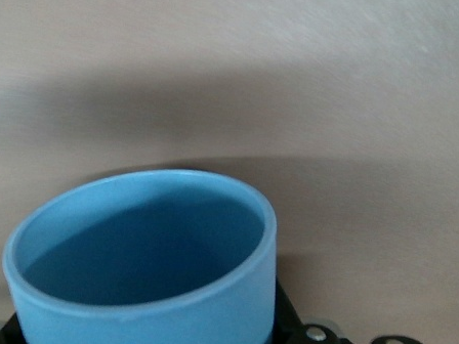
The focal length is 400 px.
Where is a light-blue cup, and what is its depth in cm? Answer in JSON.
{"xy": [140, 274], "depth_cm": 15.5}
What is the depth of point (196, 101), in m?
0.155
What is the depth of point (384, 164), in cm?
15.0
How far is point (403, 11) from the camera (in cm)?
13.8
